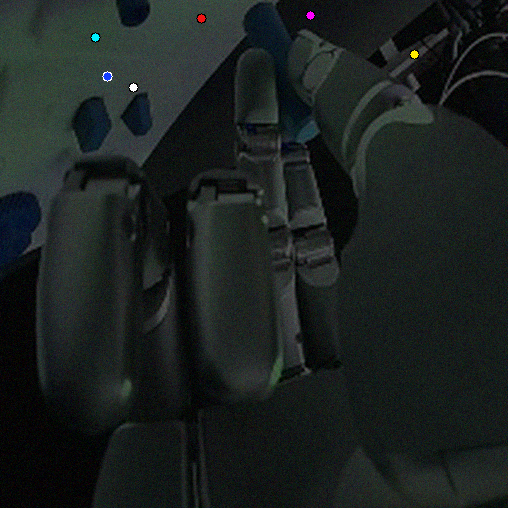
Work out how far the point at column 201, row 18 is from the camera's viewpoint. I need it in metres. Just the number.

0.19

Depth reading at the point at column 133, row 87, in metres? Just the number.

0.21

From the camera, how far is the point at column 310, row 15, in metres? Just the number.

0.28

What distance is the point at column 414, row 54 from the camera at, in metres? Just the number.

1.35

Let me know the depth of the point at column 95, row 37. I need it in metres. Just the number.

0.15

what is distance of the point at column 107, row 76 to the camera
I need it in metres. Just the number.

0.18

